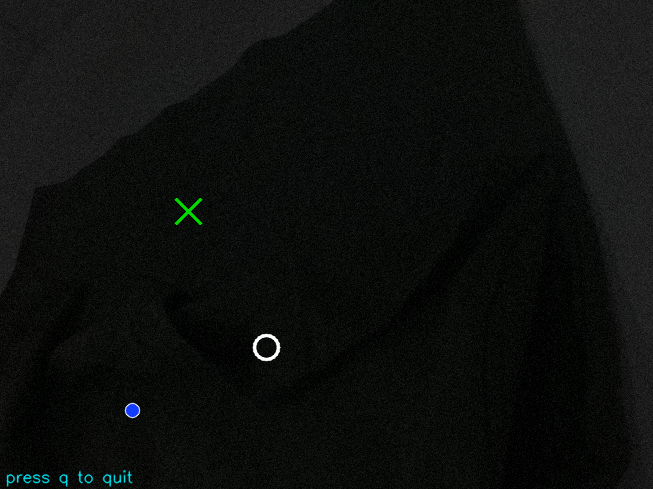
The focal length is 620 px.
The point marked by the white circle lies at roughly 12.6 inches from the camera.
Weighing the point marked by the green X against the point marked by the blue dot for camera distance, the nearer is the point marked by the blue dot.
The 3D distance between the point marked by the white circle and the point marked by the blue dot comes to 4.3 inches.
